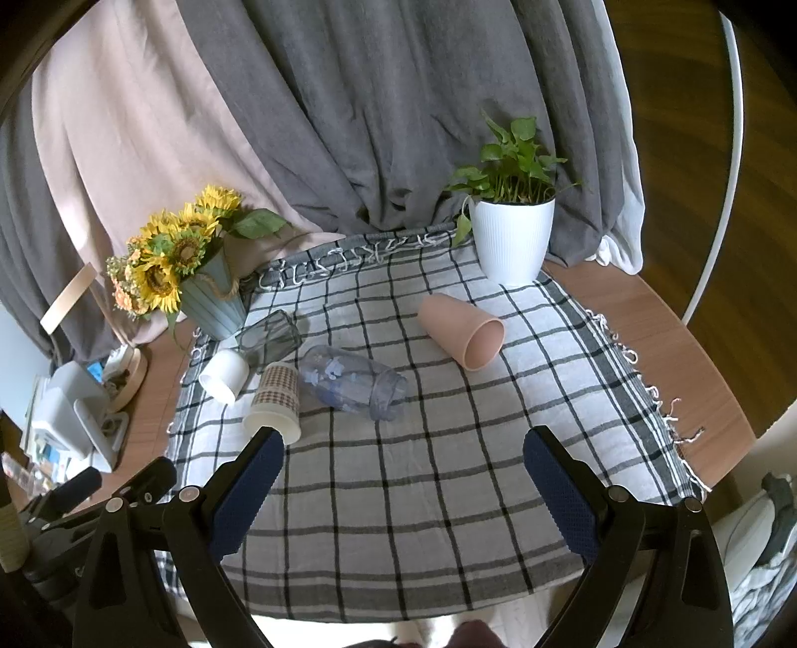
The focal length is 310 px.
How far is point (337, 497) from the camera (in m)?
0.308
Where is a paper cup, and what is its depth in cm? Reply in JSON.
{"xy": [275, 402], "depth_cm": 33.6}
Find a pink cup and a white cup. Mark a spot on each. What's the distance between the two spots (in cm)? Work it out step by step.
Pink cup: pixel (461, 330), depth ≈ 36.2 cm
White cup: pixel (224, 375), depth ≈ 39.5 cm
Gap in the image plane ≈ 33.7 cm
Depth gap = 39.5 - 36.2 = 3.3 cm
Straight-line distance = √(gap in the image plane² + depth gap²) = √(33.7² + 3.3²) = 33.9 cm
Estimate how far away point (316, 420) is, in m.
0.383
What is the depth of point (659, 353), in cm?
34.8
